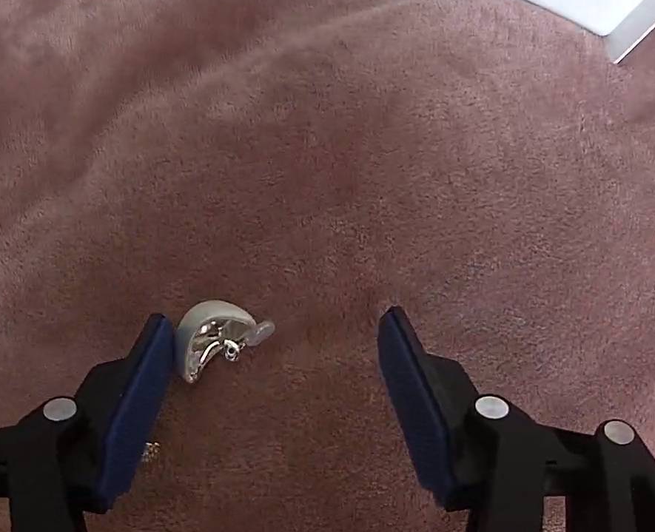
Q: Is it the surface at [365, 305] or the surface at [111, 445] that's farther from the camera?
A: The surface at [365, 305] is deeper.
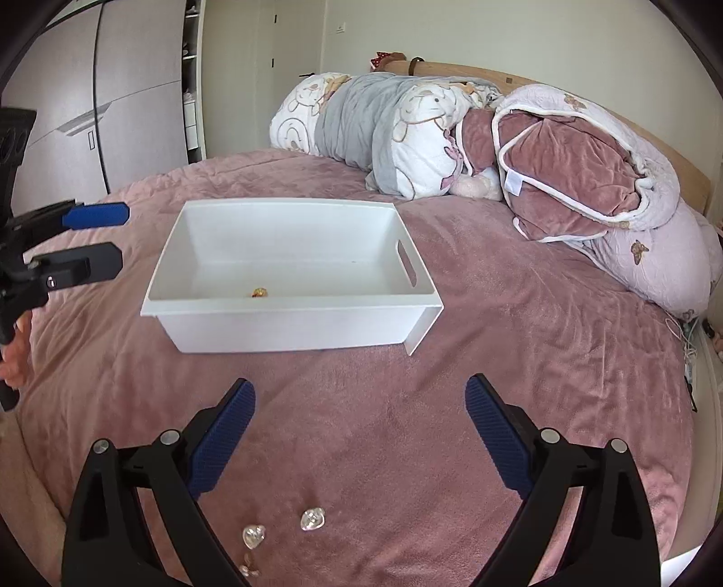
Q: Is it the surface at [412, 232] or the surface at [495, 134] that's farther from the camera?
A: The surface at [495, 134] is deeper.
